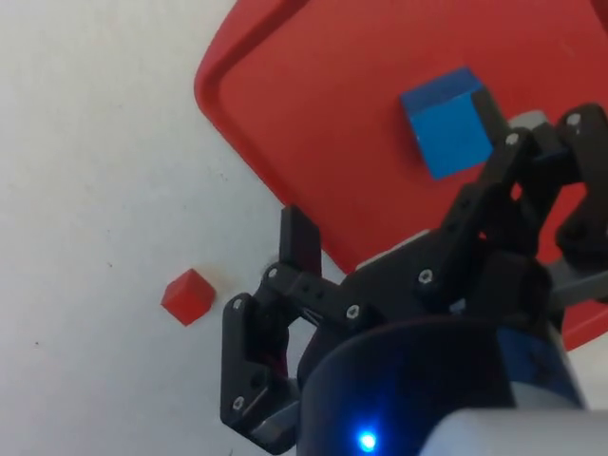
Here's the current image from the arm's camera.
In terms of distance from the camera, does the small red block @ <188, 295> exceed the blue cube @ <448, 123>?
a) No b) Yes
b
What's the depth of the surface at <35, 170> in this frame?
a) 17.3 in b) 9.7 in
a
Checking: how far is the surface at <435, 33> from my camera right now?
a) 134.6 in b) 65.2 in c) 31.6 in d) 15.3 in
d
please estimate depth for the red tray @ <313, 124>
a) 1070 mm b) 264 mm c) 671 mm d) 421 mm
d
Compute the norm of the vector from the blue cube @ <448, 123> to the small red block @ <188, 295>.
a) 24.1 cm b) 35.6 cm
a
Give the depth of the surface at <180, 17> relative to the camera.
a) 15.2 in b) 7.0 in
a
